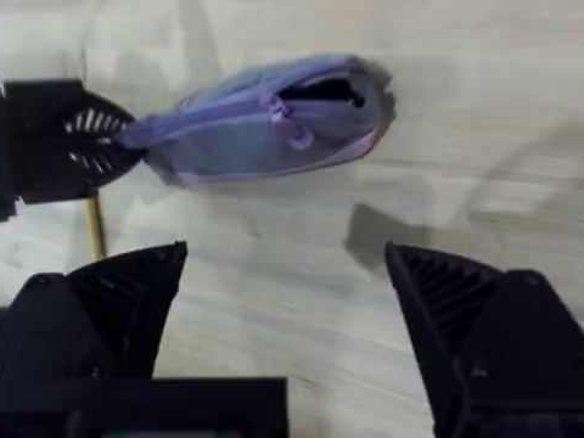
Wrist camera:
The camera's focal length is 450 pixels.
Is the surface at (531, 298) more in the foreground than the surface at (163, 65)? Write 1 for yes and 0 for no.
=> 1
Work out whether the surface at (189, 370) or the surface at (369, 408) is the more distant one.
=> The surface at (189, 370).
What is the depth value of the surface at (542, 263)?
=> 31.4 centimeters.
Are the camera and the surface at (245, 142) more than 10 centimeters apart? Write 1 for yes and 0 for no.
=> 1
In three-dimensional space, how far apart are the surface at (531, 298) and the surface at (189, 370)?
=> 39.8 centimeters.
